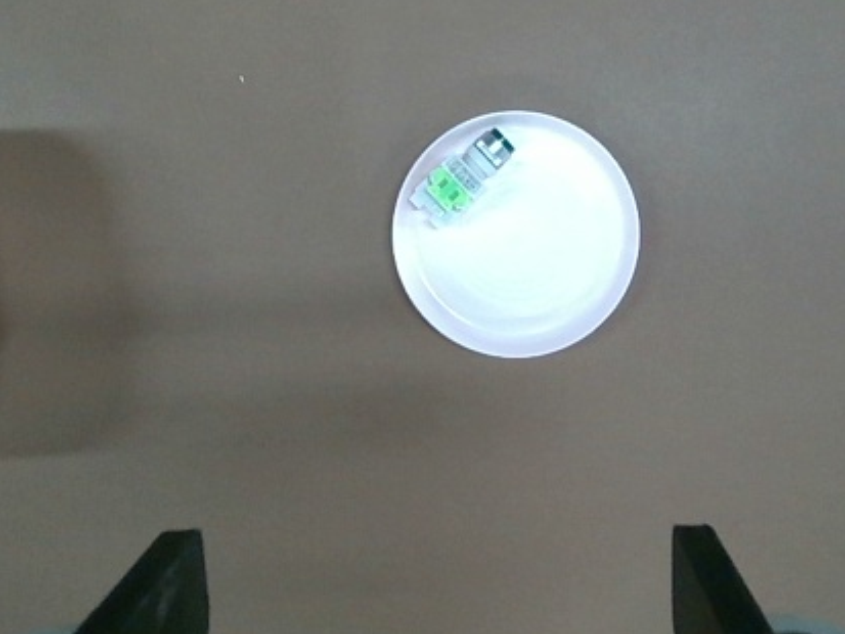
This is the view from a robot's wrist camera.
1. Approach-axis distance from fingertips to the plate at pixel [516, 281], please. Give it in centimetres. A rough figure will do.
Around 45 centimetres to go.
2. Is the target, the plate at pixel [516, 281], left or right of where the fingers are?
Right.
